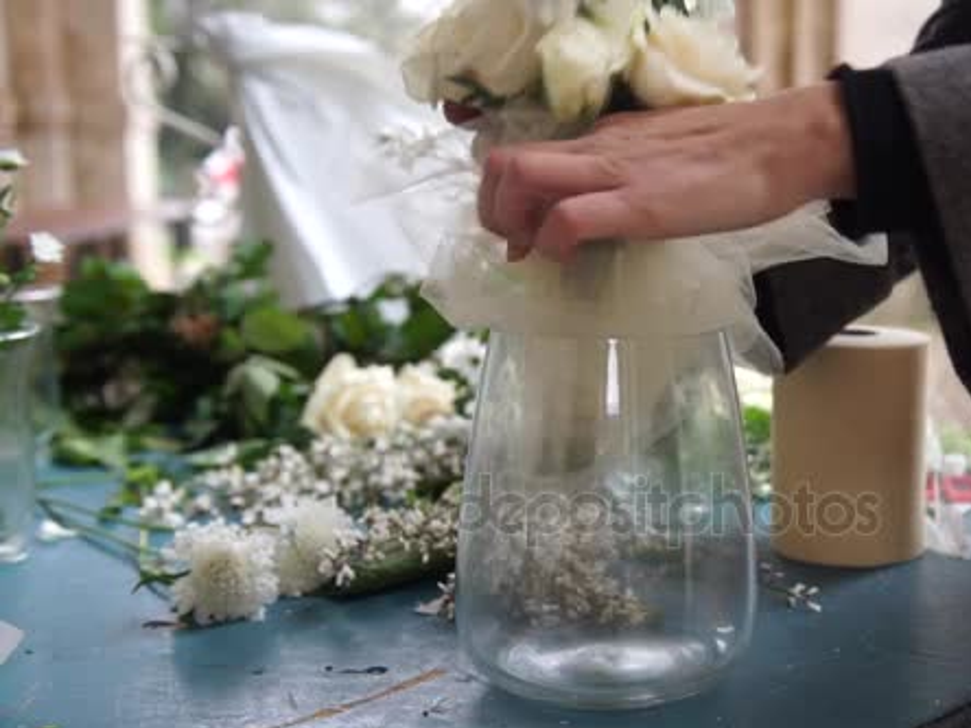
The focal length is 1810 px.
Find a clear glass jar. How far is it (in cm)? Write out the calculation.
Pixel: (606, 521)
Edges: (598, 705), (615, 342)
Span in pixels = sqrt((615 - 598)**2 + (705 - 342)**2) = 363 px
Actual span ~ 19.4 cm
Distance = focal length * actual span / span in pixels = 1810 * 19.4 / 363 = 96.7 cm
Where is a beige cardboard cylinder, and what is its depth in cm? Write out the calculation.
Pixel: (853, 451)
Edges: (836, 565), (871, 329)
Span in pixels = sqrt((871 - 836)**2 + (565 - 329)**2) = 239 px
Actual span ~ 15.6 cm
Distance = focal length * actual span / span in pixels = 1810 * 15.6 / 239 = 118.1 cm
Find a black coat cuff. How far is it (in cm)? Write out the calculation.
Pixel: (882, 158)
Edges: (871, 71), (891, 230)
Span in pixels = sqrt((891 - 871)**2 + (230 - 71)**2) = 160 px
Actual span ~ 7.7 cm
Distance = focal length * actual span / span in pixels = 1810 * 7.7 / 160 = 87.1 cm
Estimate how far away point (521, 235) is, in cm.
89.0
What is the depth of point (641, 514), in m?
0.963
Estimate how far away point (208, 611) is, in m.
1.067
